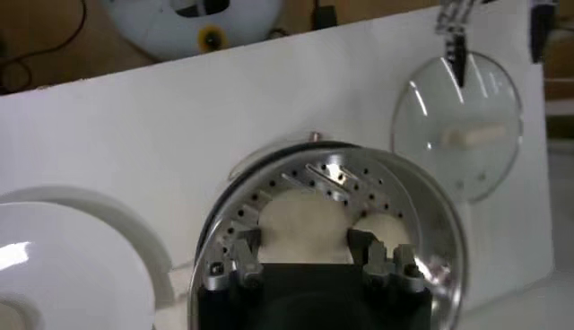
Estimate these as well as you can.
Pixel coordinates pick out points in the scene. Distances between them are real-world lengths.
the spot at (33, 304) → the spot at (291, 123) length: 45.9 cm
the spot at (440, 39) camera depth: 51.9 cm
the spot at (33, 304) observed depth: 41.8 cm
